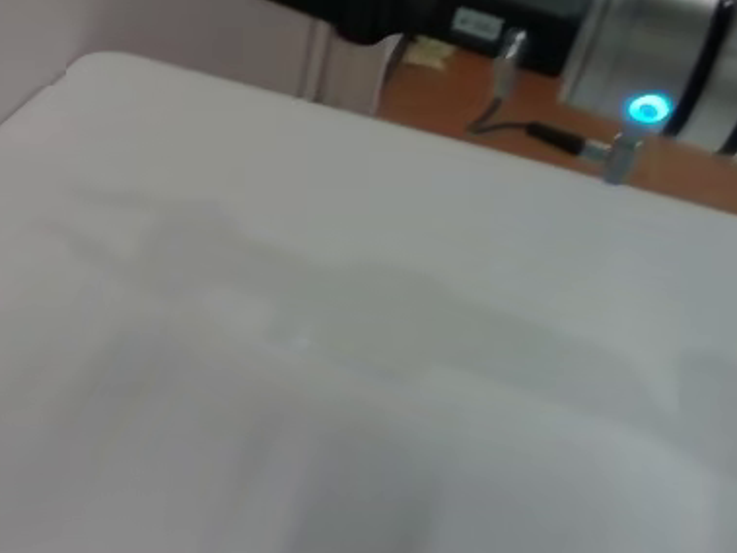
viewer distance to the spot at <386, 258>: 651 millimeters
larger camera distance the spot at <234, 341> or the spot at <632, 65>: the spot at <234, 341>
the spot at <520, 538> camera distance: 487 millimeters
